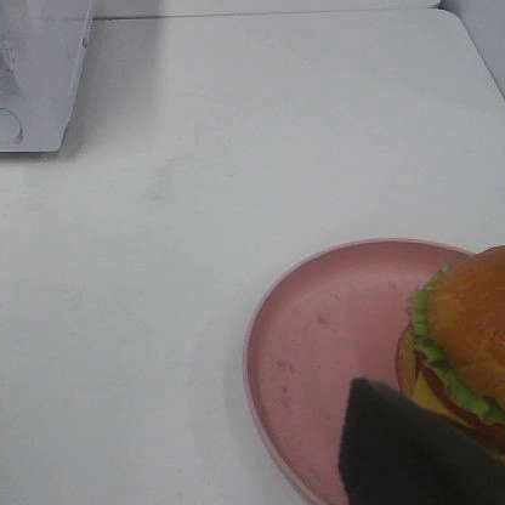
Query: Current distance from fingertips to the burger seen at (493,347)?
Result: 20.4 centimetres
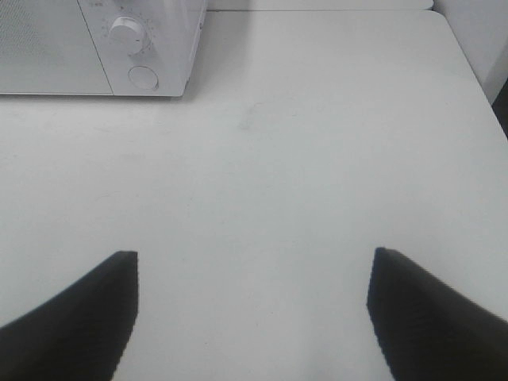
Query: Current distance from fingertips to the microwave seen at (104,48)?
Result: 43.3 centimetres
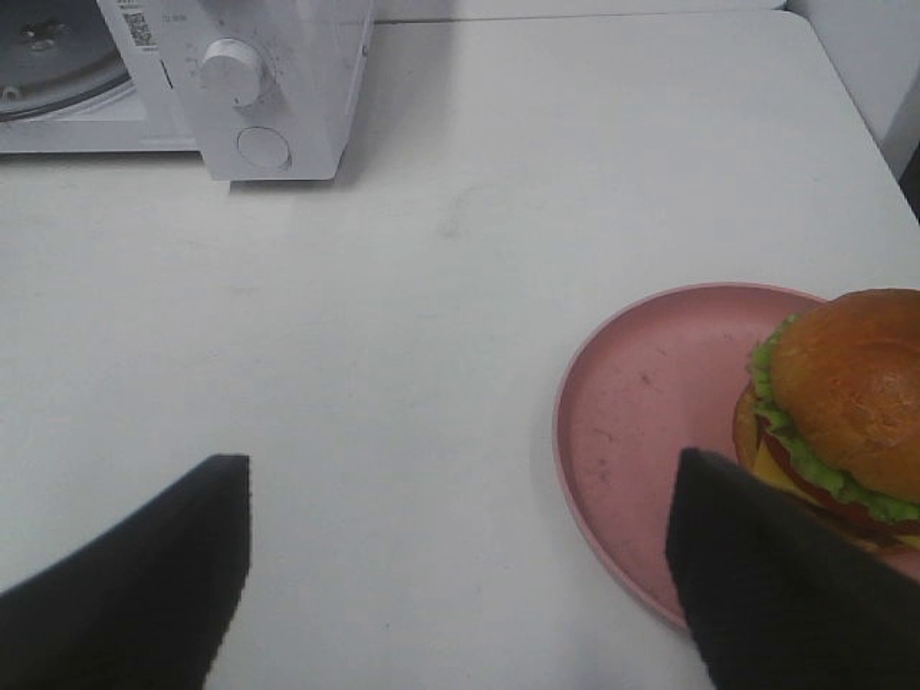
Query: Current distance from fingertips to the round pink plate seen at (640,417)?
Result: 28.4 centimetres
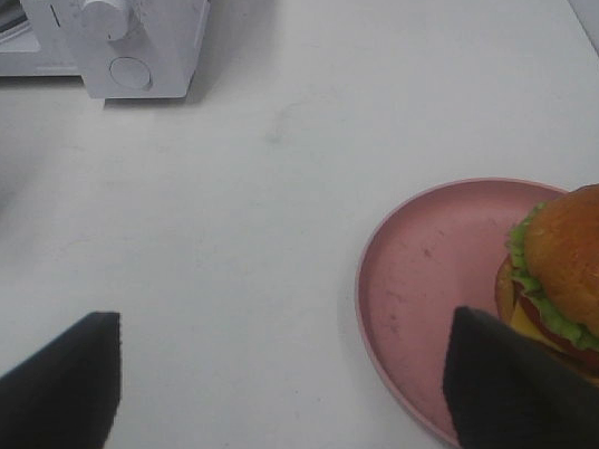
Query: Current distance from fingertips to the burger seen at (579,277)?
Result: 20.4 centimetres
